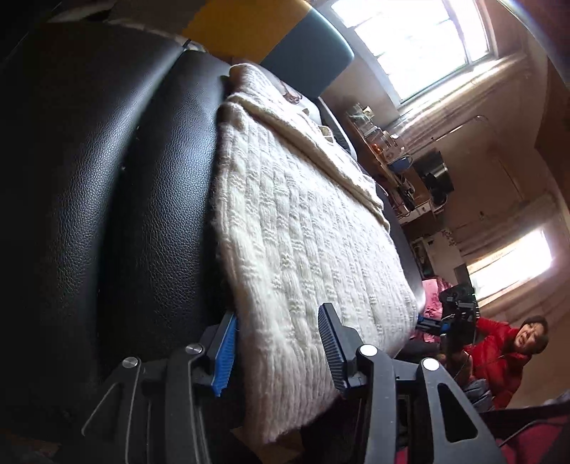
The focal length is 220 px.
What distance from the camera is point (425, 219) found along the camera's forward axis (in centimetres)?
239.4

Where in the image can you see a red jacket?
[499, 361]

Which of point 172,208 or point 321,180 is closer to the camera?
point 172,208

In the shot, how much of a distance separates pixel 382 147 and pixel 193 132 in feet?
4.94

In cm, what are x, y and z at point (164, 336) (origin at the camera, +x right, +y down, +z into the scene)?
(-6.6, 5.0, 10.6)

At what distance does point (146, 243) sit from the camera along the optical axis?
122 mm

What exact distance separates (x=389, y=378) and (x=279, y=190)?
0.615ft

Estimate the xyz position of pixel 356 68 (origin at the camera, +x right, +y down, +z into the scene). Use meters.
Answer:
(0.489, -1.161, 1.005)

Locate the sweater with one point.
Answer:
(303,228)

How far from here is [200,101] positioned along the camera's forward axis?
0.725 ft

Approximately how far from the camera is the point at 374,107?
1304mm

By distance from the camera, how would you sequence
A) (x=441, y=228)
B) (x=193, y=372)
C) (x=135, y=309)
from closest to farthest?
(x=193, y=372), (x=135, y=309), (x=441, y=228)

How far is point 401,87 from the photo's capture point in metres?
1.19

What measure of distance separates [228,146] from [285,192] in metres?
0.07

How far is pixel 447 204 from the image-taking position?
2214 mm

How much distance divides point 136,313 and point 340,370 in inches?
4.29

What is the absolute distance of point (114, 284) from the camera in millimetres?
99

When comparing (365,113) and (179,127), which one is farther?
(365,113)

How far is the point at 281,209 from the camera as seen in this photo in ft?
0.67
